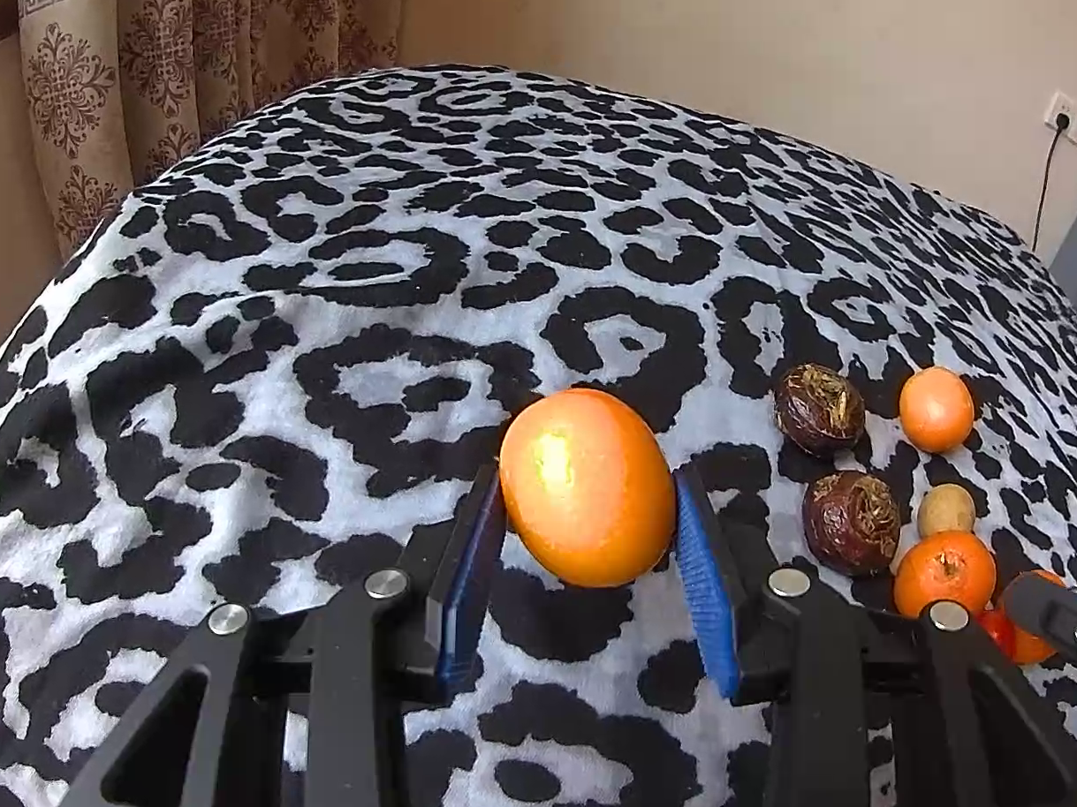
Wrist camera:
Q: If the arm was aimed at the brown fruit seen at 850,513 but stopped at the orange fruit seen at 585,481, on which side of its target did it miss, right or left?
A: Left
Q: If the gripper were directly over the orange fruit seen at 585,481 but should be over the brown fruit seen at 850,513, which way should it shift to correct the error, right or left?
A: Right
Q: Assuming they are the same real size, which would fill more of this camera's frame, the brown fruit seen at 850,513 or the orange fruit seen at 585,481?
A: The orange fruit
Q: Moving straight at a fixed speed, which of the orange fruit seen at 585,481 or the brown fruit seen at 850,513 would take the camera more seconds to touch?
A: The brown fruit
